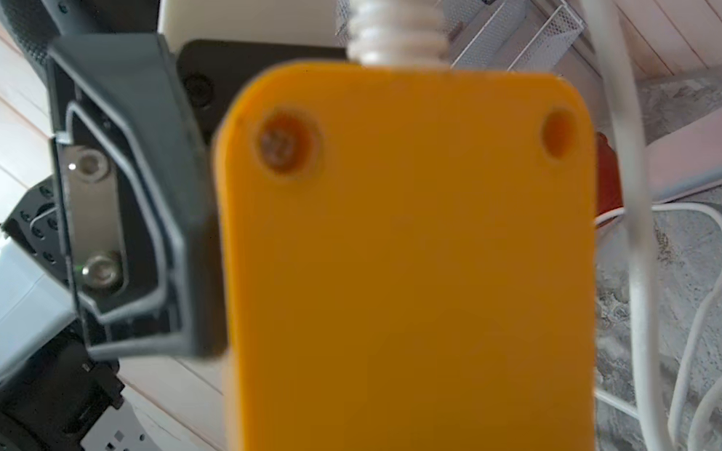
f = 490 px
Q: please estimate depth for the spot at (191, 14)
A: 5.0 inches
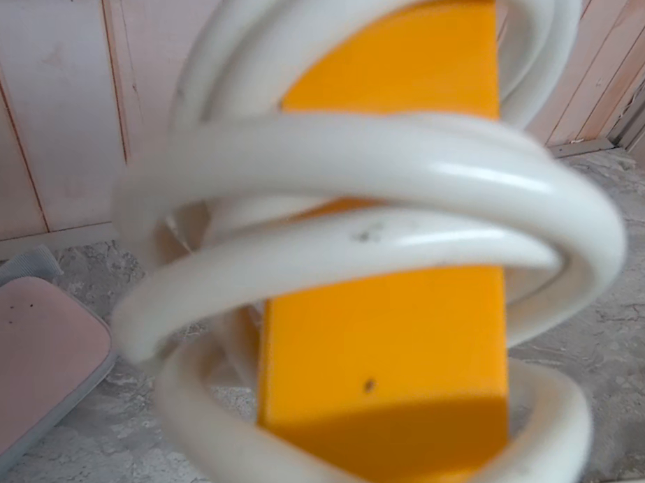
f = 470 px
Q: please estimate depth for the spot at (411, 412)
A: 2.2 inches
